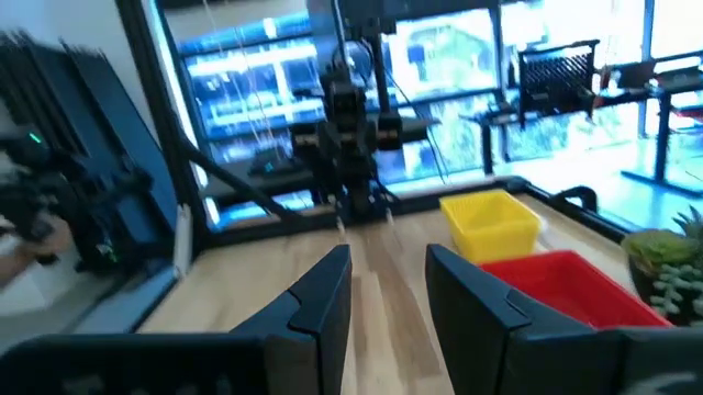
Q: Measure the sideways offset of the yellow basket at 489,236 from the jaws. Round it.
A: 18 cm to the right.
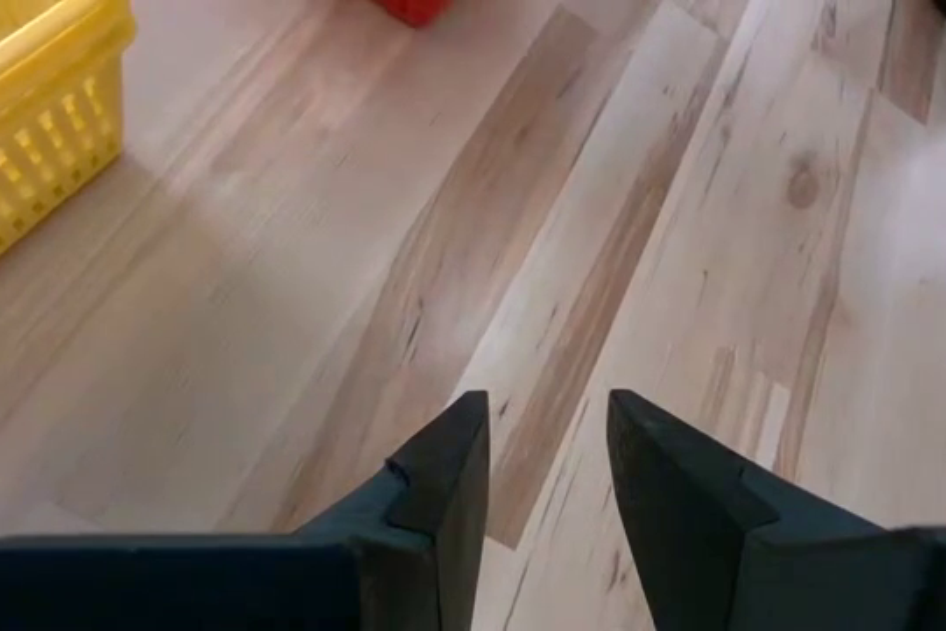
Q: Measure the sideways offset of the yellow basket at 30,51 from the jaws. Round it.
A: 11 cm to the left.
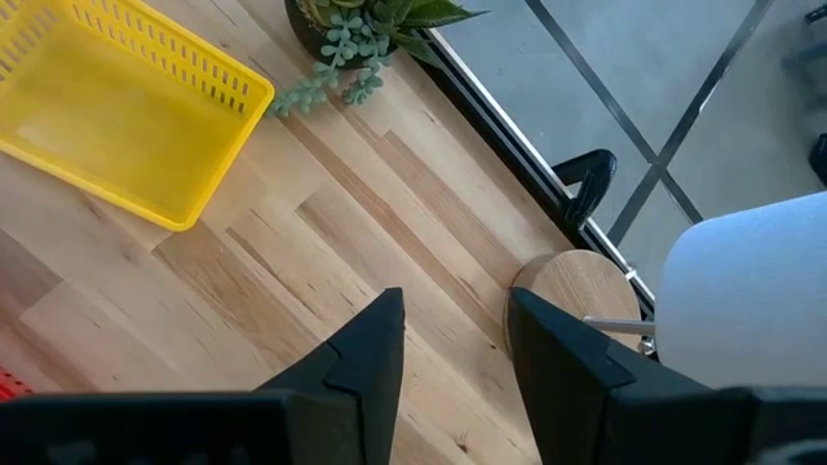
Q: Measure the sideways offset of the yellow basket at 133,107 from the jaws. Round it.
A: 21 cm to the left.
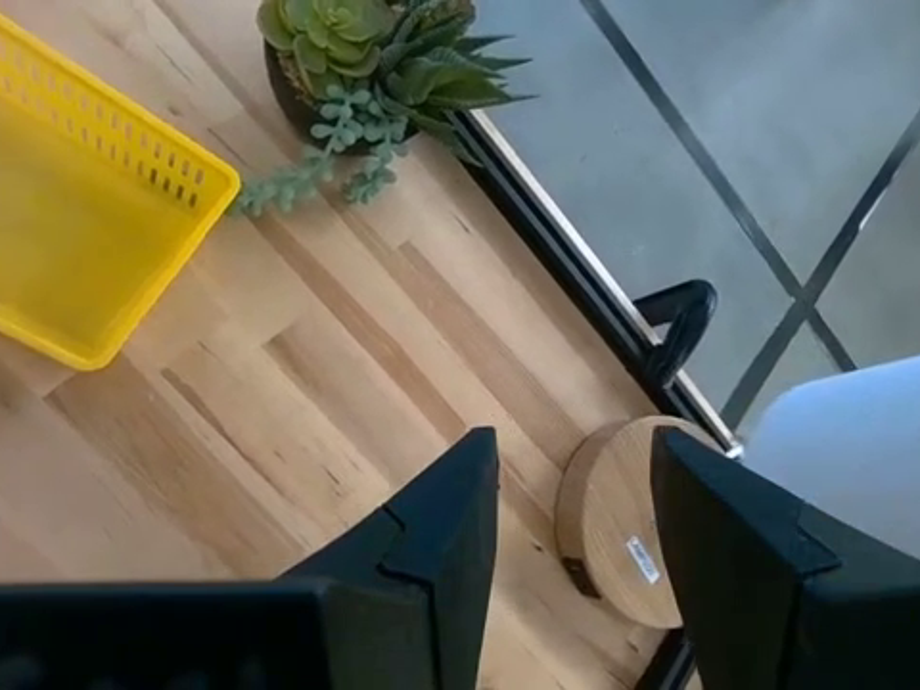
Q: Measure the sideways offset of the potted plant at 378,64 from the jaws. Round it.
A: 9 cm to the left.
